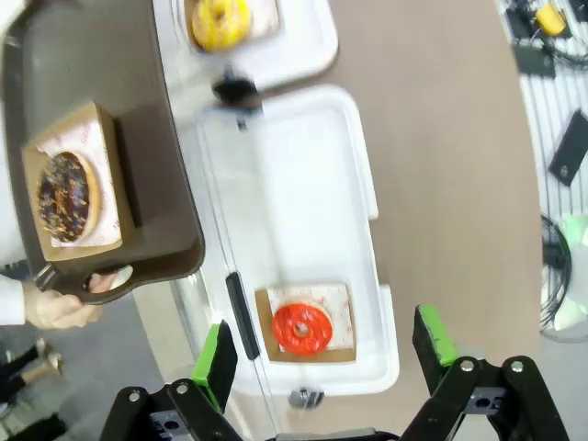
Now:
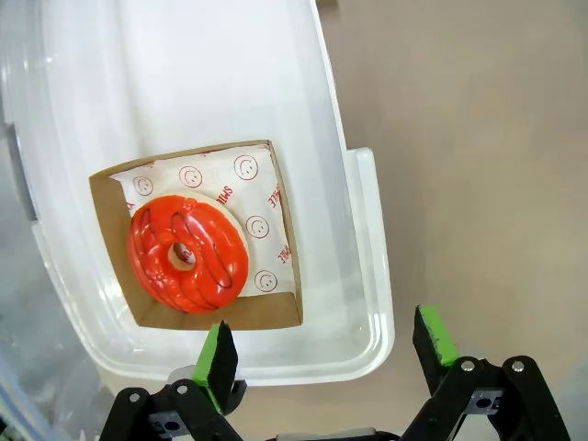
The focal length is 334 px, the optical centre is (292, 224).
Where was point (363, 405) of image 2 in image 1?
[386, 409]
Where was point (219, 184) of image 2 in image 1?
[319, 296]
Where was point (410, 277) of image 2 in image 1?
[409, 339]
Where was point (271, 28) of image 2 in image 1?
[346, 227]
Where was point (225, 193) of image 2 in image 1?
[322, 299]
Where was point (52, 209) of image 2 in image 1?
[216, 299]
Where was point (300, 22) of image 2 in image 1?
[360, 226]
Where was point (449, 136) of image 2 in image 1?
[428, 275]
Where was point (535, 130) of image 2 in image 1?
[475, 267]
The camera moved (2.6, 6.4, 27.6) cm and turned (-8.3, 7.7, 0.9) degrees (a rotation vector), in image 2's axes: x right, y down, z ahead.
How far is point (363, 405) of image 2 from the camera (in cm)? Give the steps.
Same point in image 1: (386, 409)
Lens distortion: too large to triangulate
Depth ≈ 29.5 cm
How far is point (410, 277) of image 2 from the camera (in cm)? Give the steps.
Same point in image 1: (409, 339)
Lens distortion: too large to triangulate
Depth ≈ 24.4 cm
